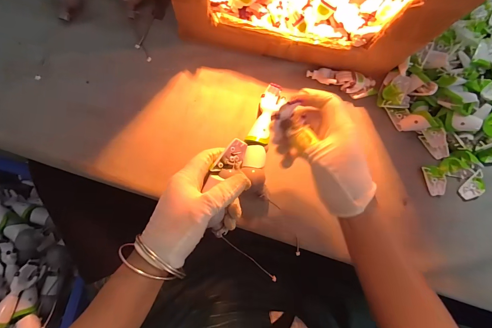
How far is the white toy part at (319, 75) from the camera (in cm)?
41.3
